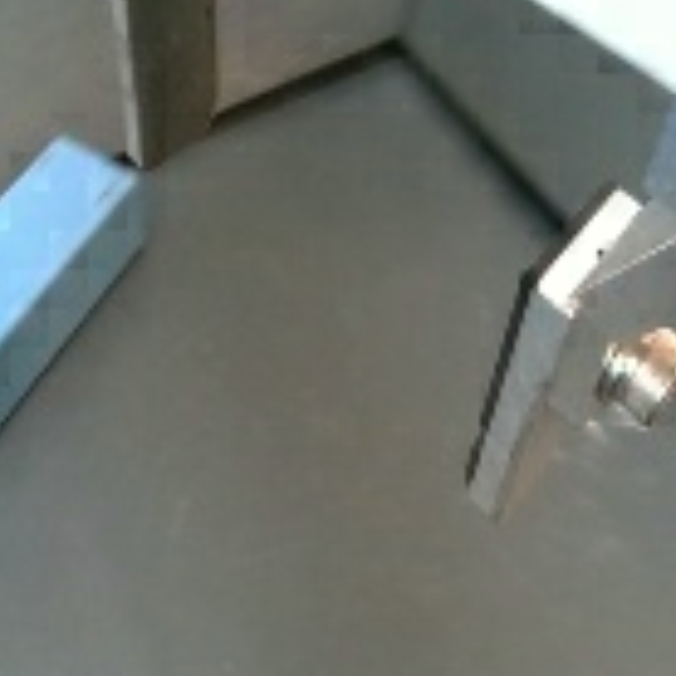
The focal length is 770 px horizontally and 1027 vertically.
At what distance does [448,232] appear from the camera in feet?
1.050

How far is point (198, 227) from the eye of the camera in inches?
12.35

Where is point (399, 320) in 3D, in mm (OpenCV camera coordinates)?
(22, -4, 292)

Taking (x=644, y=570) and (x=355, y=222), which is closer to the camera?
(x=644, y=570)

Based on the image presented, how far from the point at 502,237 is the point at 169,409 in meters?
0.145

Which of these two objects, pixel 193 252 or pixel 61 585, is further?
pixel 193 252

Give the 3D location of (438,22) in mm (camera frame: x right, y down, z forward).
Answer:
(45, -109, 369)

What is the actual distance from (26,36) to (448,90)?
183mm

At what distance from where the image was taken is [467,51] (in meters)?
0.357

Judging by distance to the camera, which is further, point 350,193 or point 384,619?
point 350,193

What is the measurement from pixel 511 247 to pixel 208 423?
13.6 cm

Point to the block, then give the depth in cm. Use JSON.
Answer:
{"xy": [7, 296], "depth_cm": 25.1}

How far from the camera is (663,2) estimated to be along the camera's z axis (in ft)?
0.239

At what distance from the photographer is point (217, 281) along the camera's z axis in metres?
0.297

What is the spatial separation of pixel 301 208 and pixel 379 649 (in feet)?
0.498

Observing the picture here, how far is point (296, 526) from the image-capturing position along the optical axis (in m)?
0.241

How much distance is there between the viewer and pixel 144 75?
6.43 inches

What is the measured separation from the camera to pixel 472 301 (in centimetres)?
30.0
